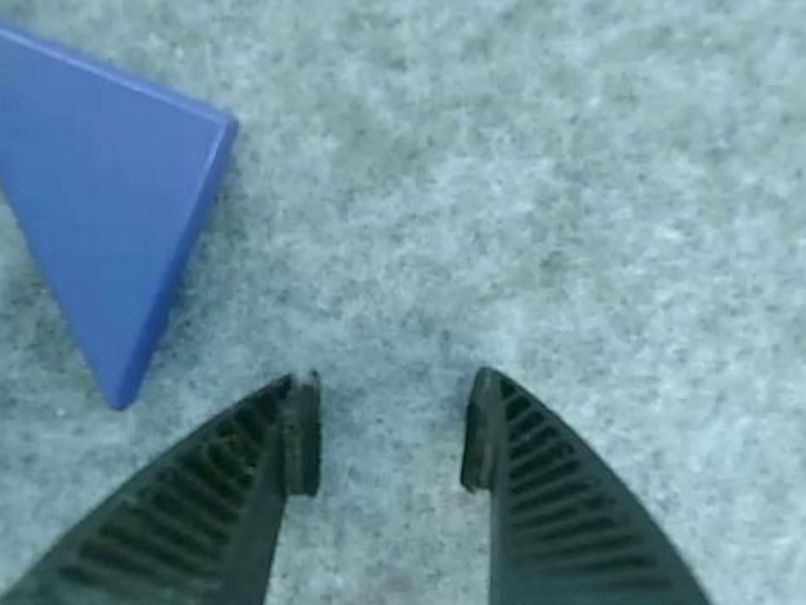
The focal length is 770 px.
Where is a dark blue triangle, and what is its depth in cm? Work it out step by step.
Location: (106, 162)
Edge pixels: (13, 205), (210, 109)
Apparent size = sqrt((210 - 13)^2 + (205 - 109)^2) = 219 px
Physical size: about 3.0 cm
Distance from the camera = focal length * physical size / apparent size = 770 * 3.0 / 219 = 10.5 cm
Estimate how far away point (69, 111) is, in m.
0.106
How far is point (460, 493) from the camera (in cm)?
12.1
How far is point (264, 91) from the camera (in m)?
0.115
